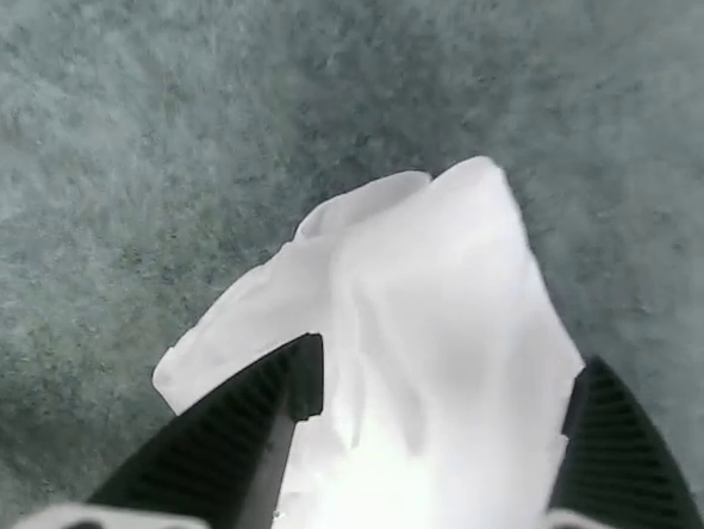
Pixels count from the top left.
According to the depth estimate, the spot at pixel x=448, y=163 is 0.210 meters from the camera.
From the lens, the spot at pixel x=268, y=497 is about 0.097 meters away.
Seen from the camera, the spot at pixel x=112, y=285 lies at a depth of 0.210 meters.
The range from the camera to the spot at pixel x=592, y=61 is 0.208 meters.
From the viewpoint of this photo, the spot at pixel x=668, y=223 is 0.223 meters away.
